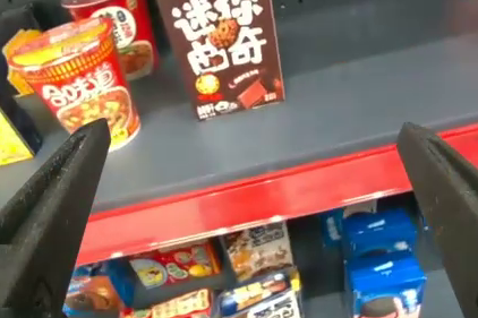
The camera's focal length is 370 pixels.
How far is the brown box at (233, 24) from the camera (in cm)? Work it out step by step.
Actual size ≈ 8.7 cm
Opposite edges: (170, 39), (272, 15)
Size in the image = √((272 - 170)² + (39 - 15)²) = 105 px
Depth = focal length × actual size / size in the image = 370 × 8.7 / 105 = 30.7 cm
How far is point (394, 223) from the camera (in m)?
0.543
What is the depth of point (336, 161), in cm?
29.7
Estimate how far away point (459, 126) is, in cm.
29.6
